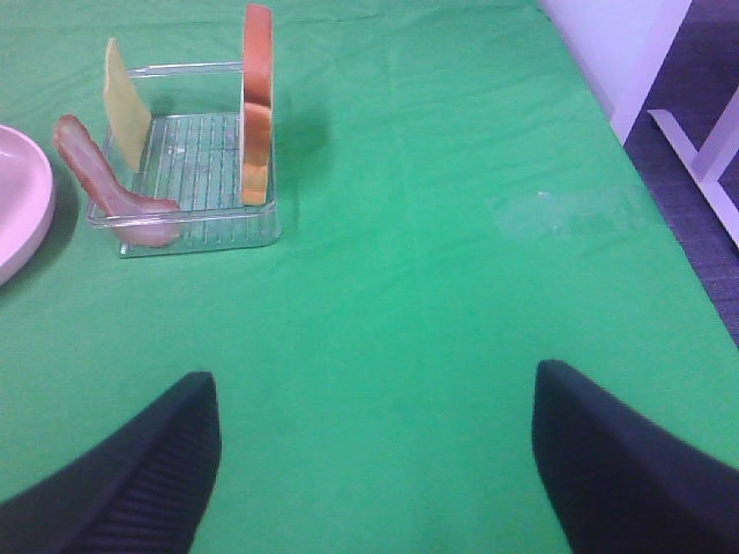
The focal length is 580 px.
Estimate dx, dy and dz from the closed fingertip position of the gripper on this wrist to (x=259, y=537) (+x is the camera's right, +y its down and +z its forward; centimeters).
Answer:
(-6.1, 12.2, 19.8)

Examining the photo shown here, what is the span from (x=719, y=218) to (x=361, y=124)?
4.100 feet

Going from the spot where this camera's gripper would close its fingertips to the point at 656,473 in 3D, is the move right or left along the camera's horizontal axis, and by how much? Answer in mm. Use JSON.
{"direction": "right", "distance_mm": 38}

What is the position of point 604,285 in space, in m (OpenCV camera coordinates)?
(0.173, 0.022, 0.428)

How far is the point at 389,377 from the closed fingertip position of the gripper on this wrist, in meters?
0.263

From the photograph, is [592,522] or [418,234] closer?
[592,522]

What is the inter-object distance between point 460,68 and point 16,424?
49.5cm

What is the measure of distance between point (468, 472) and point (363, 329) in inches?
4.55

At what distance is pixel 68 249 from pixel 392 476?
29.5 centimetres

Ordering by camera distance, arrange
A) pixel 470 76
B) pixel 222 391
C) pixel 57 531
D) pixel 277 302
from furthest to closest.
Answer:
pixel 470 76, pixel 277 302, pixel 222 391, pixel 57 531

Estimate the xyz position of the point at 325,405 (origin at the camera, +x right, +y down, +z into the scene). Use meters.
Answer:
(-0.028, 0.095, 0.366)

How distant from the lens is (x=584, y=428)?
97 millimetres

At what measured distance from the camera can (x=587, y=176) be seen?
1.650ft

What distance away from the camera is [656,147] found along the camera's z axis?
1.647 meters

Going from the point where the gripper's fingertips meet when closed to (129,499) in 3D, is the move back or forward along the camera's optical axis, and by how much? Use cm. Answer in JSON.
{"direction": "back", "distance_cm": 4.3}

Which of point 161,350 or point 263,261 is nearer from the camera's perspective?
point 161,350

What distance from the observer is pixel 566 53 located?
0.623 m

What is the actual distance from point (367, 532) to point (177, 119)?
0.401 meters

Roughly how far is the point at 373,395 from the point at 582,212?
237mm

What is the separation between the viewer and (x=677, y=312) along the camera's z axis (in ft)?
1.360

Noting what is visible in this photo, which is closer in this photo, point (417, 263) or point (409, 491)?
point (409, 491)

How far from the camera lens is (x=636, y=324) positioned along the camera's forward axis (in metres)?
0.407

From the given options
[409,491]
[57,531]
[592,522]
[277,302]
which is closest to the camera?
[57,531]

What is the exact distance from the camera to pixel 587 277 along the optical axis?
433mm

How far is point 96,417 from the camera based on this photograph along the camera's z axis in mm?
359

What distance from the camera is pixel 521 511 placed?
32.8 cm

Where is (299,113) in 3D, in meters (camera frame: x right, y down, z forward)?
(-0.067, -0.136, 0.551)
